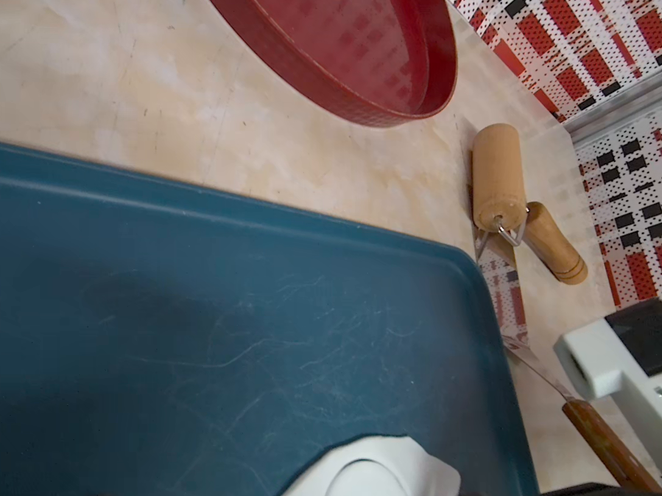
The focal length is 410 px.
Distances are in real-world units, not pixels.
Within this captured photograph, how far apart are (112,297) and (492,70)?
56.2cm

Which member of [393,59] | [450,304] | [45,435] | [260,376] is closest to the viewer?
[45,435]

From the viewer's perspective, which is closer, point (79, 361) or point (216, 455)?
point (79, 361)

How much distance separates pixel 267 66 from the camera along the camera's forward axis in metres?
0.26

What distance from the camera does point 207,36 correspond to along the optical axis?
9.09 inches

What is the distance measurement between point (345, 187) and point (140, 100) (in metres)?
0.13

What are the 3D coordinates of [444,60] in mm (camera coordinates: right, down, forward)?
(100, -159, 410)

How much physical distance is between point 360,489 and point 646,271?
2.087 ft

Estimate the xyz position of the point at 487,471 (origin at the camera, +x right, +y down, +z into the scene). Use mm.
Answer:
(98, 135, 266)

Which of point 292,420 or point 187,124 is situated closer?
point 292,420

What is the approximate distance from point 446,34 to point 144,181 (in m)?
0.35

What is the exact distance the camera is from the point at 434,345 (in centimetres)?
27.3

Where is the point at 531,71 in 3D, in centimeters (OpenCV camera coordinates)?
(29.8, -24.7, 69.3)

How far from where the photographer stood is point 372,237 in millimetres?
259

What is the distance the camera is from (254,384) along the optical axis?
17.0cm

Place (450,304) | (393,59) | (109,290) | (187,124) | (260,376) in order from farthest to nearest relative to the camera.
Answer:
(393,59), (450,304), (187,124), (260,376), (109,290)

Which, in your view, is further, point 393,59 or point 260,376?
point 393,59

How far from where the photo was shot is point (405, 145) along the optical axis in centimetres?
34.7

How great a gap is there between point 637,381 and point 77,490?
23.5 cm

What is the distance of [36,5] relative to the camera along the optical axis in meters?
0.17

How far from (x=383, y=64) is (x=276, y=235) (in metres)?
0.22

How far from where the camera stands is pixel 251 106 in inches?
9.31

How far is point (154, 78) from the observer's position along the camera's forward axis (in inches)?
7.73
